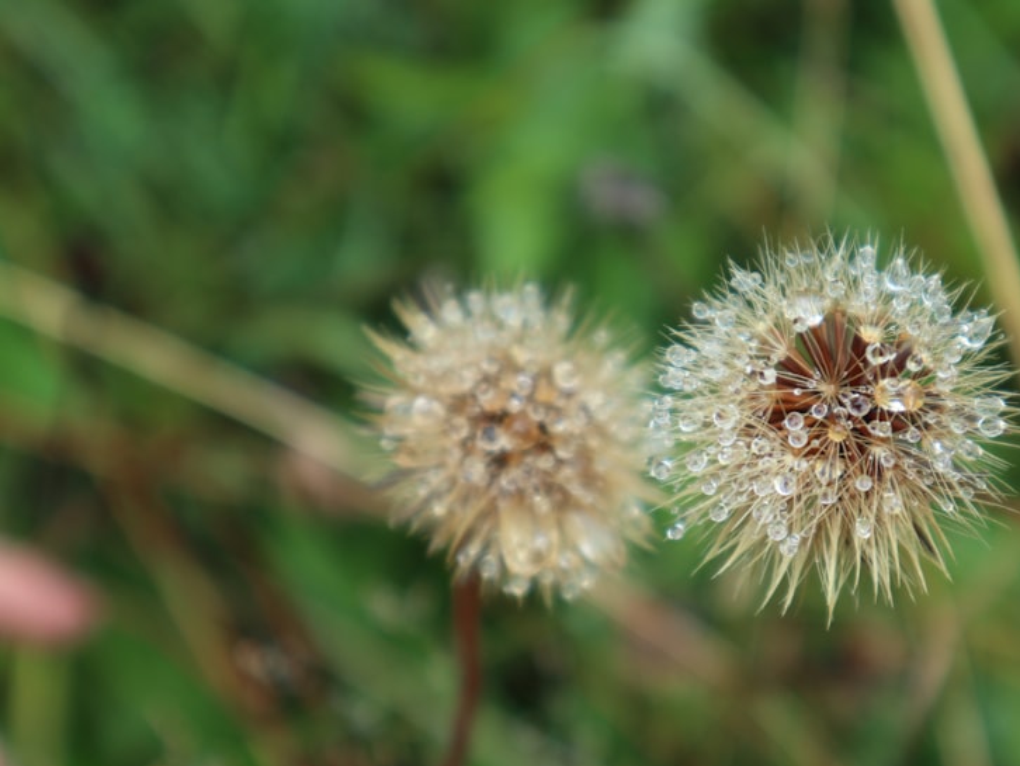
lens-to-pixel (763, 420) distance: 4.0 inches.
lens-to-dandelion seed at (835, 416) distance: 4.0 inches.
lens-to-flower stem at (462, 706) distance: 4.8 inches.
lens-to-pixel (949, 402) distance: 4.0 inches.
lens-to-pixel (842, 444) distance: 4.1 inches.
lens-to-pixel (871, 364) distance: 4.0 inches.
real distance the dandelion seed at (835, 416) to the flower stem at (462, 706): 1.4 inches.
